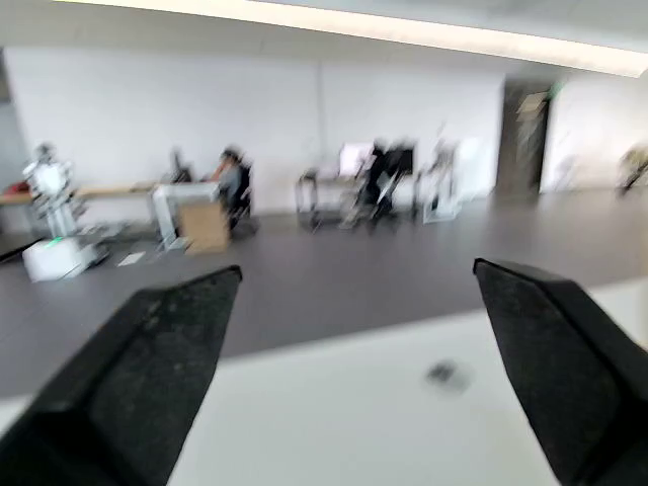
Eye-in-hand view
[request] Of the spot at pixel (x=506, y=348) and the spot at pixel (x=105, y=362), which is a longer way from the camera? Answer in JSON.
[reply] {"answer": "spot at pixel (x=506, y=348)"}
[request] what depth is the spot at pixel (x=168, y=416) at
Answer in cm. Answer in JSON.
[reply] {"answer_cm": 6.4}
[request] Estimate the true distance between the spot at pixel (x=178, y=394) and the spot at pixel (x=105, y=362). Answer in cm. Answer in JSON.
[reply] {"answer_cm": 2.0}
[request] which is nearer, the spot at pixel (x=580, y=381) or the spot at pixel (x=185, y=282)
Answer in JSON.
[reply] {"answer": "spot at pixel (x=580, y=381)"}
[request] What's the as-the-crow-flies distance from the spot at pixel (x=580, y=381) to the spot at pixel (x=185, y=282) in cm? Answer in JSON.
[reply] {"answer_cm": 8.5}
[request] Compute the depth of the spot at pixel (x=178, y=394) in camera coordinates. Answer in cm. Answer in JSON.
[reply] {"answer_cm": 6.8}
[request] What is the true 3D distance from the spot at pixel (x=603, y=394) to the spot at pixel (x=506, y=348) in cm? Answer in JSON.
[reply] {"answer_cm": 3.1}
